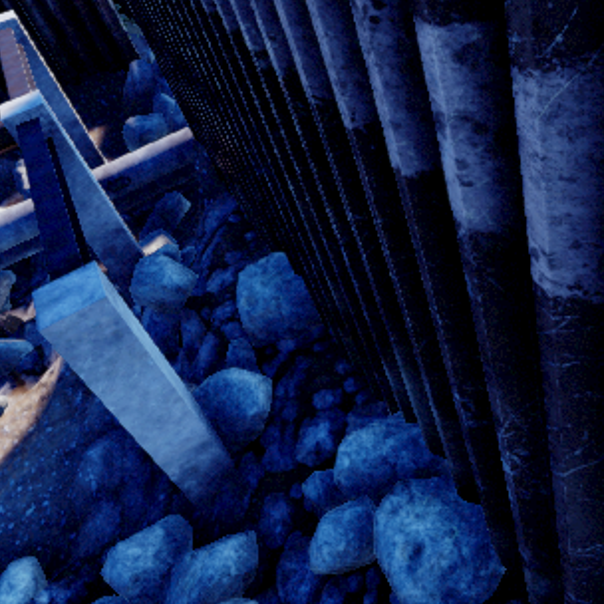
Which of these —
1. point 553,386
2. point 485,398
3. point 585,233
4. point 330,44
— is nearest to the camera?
point 585,233

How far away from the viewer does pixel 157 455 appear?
768 cm

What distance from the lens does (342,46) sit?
282 cm

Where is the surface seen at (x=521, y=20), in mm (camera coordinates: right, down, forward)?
(544, -698, 1436)

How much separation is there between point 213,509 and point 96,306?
3.47 m

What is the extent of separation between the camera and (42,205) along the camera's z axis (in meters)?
7.97

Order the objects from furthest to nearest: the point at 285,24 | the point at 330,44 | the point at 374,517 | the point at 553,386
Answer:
the point at 374,517
the point at 285,24
the point at 330,44
the point at 553,386

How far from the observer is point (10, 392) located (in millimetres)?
13005

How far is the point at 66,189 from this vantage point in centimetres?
883

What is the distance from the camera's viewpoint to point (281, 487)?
7.87 m

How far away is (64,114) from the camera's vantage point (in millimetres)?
14884

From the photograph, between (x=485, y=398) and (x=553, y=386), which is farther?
(x=485, y=398)

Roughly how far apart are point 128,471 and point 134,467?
0.09 metres

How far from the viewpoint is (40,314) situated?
6.28 metres

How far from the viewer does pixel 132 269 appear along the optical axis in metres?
12.0

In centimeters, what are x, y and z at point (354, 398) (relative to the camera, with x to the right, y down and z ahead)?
(71, 115, 811)

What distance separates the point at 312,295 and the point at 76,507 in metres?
4.54

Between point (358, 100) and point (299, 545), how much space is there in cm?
564

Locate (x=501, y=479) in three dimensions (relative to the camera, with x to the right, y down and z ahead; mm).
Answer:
(1495, 1289, 4705)

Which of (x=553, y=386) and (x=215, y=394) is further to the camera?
(x=215, y=394)

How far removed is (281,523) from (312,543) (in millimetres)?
990

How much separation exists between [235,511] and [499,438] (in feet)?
16.9

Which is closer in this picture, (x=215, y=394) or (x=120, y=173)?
(x=215, y=394)
